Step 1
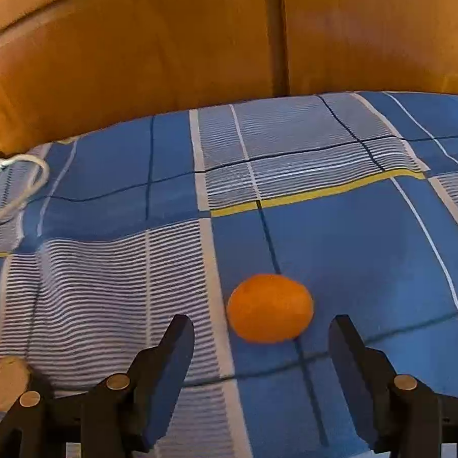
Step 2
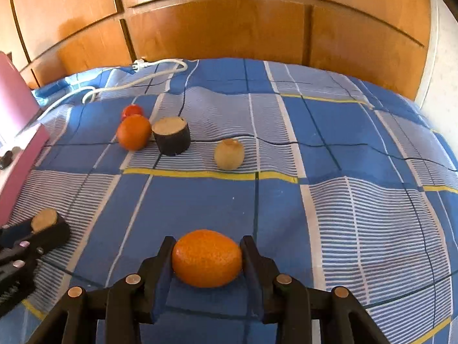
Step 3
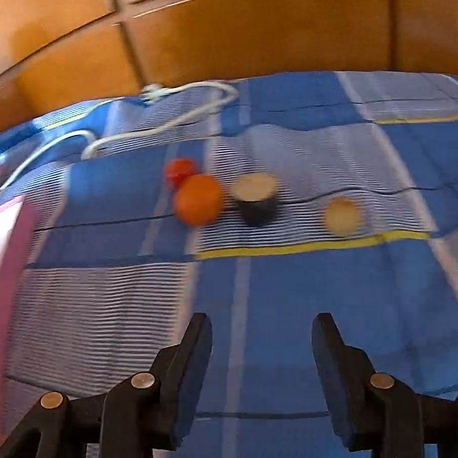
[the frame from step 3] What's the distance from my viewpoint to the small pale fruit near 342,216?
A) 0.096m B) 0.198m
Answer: B)
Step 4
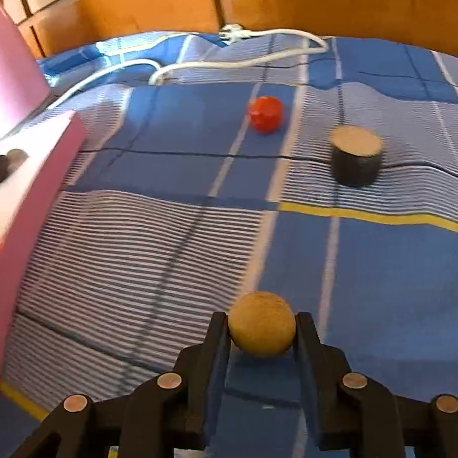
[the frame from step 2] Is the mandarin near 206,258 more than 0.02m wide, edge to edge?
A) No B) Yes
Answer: B)
